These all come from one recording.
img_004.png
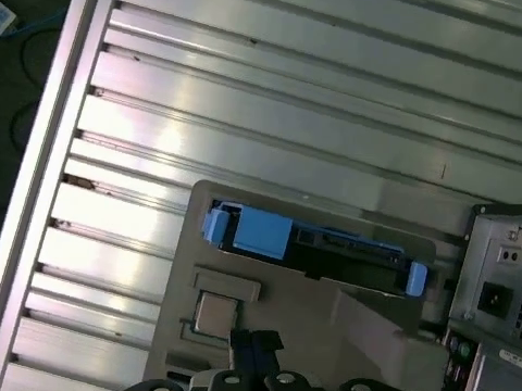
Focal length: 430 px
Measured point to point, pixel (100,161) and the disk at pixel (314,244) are 224 mm apart.
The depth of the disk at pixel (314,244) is 225 mm.
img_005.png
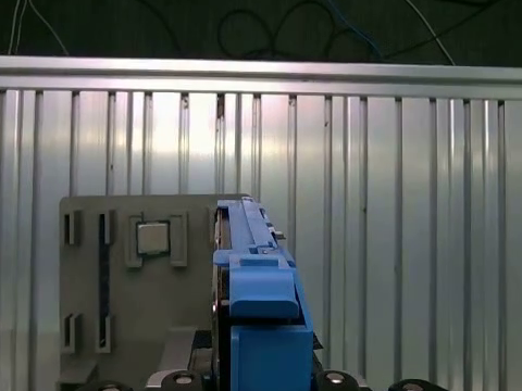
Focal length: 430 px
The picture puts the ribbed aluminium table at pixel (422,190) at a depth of 502 mm.
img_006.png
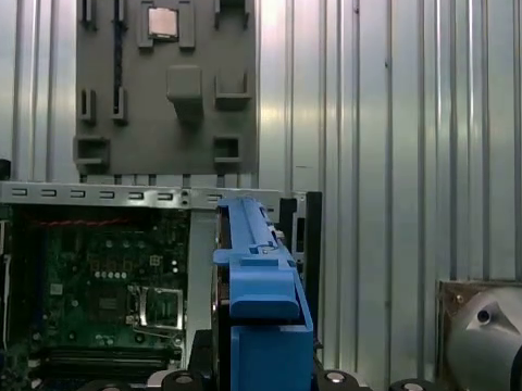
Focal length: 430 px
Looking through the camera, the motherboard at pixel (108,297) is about 471 mm away.
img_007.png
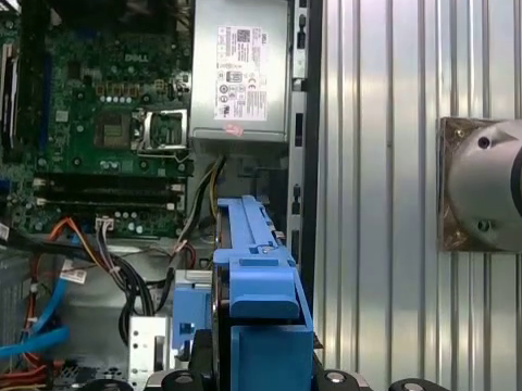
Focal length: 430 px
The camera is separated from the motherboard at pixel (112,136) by 472 mm.
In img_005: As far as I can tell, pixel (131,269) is 453 mm from the camera.
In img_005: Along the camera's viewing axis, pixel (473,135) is 509 mm out.
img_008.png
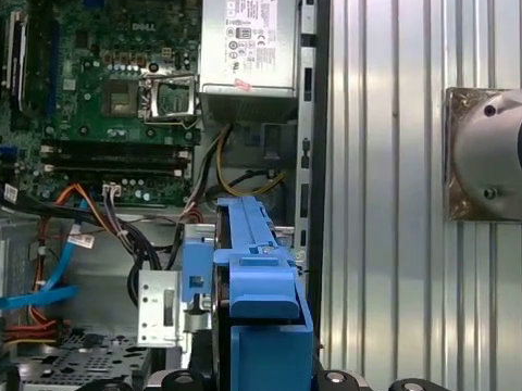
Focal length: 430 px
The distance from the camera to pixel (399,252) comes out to 531 mm.
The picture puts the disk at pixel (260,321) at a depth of 114 mm.
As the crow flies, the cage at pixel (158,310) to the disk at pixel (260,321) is 242 mm.
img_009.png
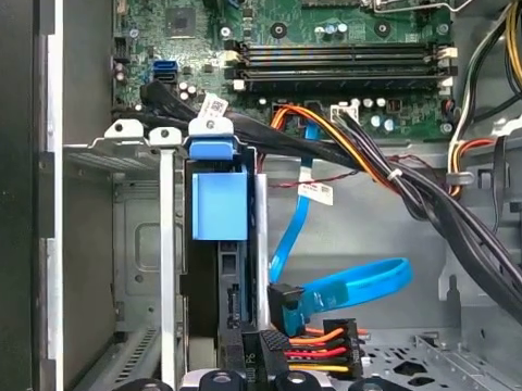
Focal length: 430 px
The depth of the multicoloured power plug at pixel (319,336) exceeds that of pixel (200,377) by 68 mm.
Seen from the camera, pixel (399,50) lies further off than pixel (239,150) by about 132 mm.
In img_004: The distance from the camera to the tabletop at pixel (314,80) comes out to 388 mm.
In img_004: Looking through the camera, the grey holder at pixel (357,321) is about 322 mm away.
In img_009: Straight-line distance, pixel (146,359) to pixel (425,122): 246 mm.
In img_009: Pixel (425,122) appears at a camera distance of 319 mm.
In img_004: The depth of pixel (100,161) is 365 mm.
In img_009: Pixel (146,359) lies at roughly 241 mm from the camera.
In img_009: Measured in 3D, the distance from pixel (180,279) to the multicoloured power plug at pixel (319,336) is 62 mm.
